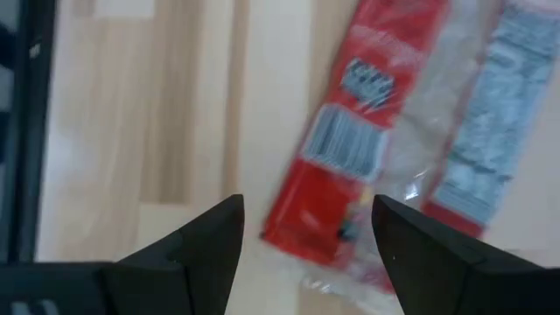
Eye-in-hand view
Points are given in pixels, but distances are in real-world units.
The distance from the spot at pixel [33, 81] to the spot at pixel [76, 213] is 69 mm.
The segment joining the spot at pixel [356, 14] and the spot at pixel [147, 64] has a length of 104 mm.
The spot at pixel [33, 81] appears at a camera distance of 141 mm.
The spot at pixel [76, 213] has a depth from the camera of 139 mm.
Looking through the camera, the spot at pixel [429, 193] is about 130 mm away.
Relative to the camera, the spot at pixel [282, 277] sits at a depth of 137 mm.
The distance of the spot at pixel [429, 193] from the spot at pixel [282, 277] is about 79 mm.
